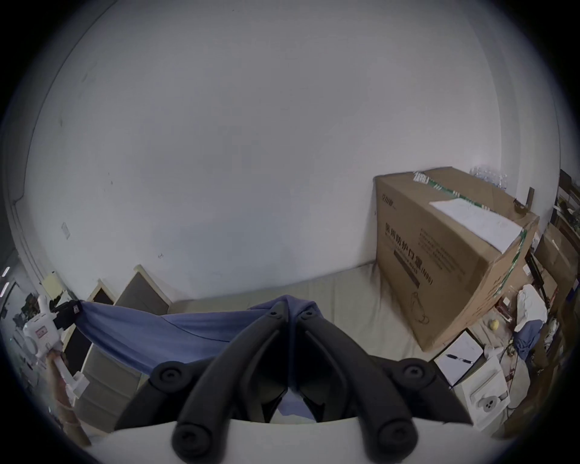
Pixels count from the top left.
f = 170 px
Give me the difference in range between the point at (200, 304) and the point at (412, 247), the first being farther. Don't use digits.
Forty-seven centimetres
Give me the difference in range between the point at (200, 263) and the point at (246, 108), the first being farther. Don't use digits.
Thirty-seven centimetres
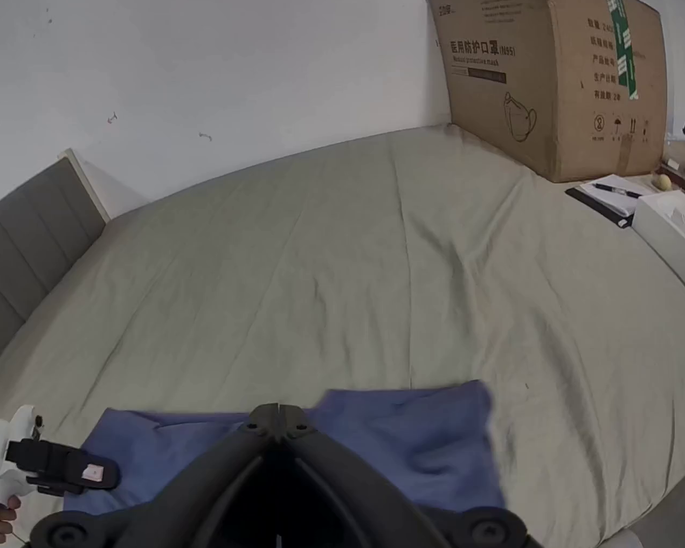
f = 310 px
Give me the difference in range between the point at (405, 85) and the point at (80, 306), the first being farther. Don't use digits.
Forty-three centimetres
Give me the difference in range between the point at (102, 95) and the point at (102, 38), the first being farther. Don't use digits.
Thirteen centimetres
